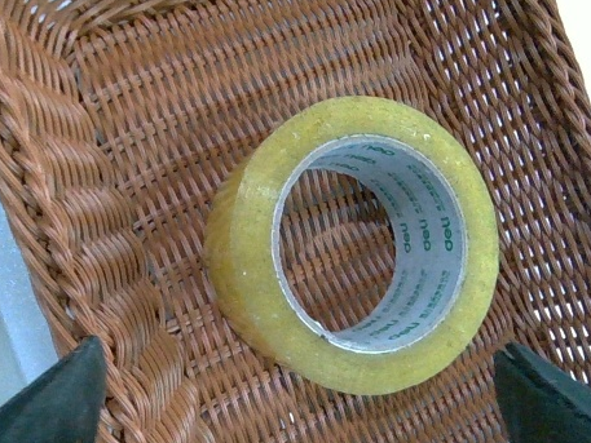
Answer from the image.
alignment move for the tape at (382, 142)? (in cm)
Right: 4.3 cm, then up: 0.6 cm.
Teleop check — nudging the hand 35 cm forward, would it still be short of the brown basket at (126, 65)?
No.
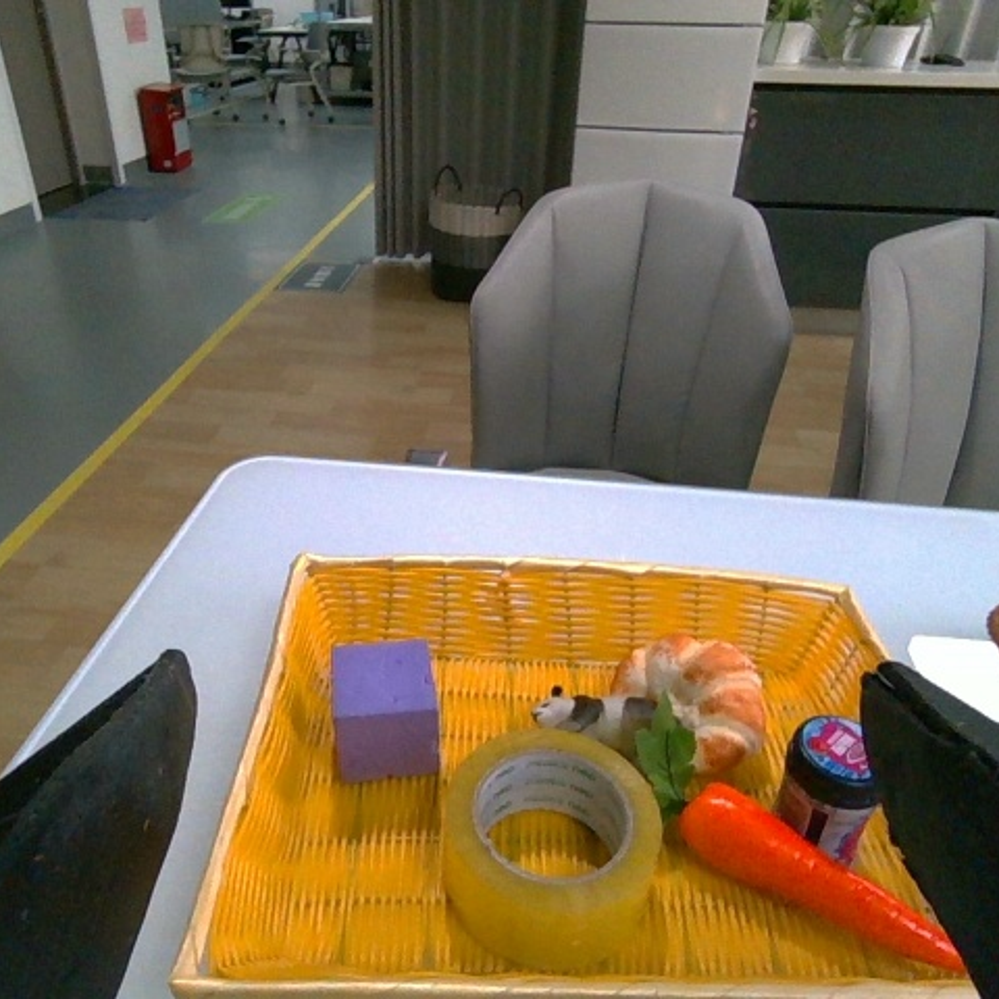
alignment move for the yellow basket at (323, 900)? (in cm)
Left: 7.1 cm, then down: 32.2 cm.
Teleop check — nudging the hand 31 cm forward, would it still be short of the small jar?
No.
